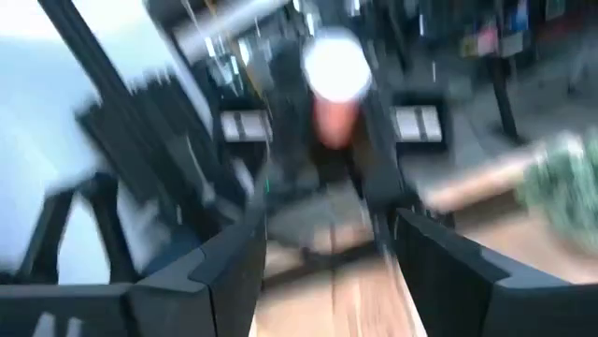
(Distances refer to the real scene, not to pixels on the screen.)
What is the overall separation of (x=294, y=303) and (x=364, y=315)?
0.515ft

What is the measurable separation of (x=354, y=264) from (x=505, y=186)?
0.34 meters

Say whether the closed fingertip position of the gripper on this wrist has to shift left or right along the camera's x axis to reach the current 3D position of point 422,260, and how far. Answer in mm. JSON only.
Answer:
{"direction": "right", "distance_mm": 22}

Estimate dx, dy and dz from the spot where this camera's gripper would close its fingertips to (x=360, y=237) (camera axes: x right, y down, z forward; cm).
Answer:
(10.8, 13.0, 54.3)

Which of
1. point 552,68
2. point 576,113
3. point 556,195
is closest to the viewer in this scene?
point 556,195

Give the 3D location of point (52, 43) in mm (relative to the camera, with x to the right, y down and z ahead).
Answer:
(-2303, -1134, 2733)

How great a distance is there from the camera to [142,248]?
2545 mm

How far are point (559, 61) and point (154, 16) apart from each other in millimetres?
4089

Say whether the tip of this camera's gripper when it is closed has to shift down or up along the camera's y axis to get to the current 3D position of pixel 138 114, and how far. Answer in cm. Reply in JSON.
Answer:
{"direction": "up", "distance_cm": 11.1}

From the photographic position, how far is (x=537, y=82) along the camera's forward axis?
9.819 feet

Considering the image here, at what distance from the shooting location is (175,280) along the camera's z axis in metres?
0.06

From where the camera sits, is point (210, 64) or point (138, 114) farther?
point (210, 64)

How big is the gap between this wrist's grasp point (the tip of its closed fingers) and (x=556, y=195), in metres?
0.42

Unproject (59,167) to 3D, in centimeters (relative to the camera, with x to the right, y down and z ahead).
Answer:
(-201.9, -0.8, 246.0)

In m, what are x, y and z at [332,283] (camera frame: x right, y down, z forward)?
(0.053, 0.227, 0.597)

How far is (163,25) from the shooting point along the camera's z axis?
10.511 feet

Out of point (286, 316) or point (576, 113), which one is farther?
point (576, 113)

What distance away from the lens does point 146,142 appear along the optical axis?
0.53m

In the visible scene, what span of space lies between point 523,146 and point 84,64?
8.431 feet

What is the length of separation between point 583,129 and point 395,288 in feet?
7.71

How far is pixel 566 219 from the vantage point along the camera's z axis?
14.89 inches

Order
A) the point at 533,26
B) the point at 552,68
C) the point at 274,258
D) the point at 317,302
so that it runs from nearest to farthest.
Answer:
1. the point at 317,302
2. the point at 274,258
3. the point at 533,26
4. the point at 552,68

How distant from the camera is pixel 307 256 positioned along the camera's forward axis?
0.61 m

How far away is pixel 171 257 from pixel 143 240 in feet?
2.57

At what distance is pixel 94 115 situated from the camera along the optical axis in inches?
104.25

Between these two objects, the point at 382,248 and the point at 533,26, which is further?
the point at 533,26

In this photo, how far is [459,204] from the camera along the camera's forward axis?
0.61 meters
